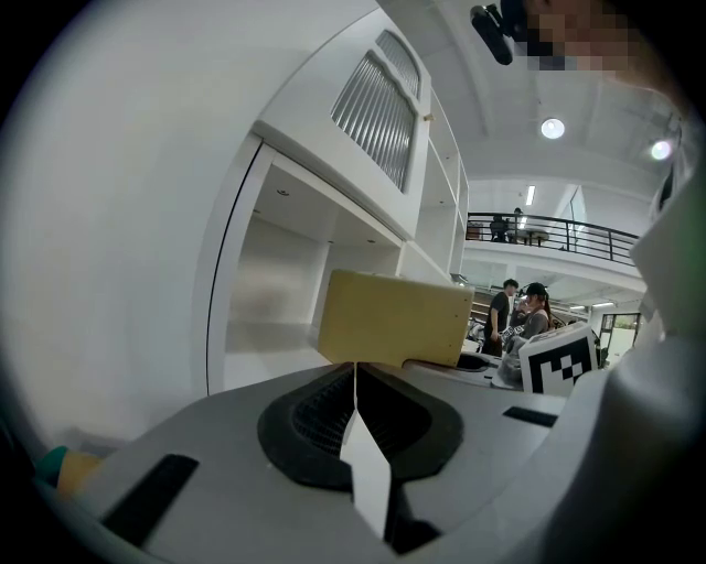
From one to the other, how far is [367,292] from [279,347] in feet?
0.615

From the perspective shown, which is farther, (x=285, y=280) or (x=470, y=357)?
(x=285, y=280)

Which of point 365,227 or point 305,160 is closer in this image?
point 305,160

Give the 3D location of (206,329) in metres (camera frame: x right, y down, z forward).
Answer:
(-0.124, 0.041, 0.110)

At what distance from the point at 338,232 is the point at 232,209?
218mm

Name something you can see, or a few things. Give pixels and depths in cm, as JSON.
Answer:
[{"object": "book", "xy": [392, 321], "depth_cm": 19.6}]

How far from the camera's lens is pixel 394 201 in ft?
0.796

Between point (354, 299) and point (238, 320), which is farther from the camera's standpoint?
point (238, 320)

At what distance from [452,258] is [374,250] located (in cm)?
70.0

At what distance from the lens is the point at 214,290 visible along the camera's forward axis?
0.112 metres

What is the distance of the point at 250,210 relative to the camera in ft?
0.404

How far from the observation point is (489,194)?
3.811 m

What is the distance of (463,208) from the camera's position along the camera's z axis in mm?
820

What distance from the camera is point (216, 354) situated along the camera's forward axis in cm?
11.6

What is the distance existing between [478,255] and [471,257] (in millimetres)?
190

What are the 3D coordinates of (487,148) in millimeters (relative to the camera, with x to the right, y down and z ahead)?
(3583, -3627, 3046)

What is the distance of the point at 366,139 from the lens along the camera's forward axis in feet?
0.610

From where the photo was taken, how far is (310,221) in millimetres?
281
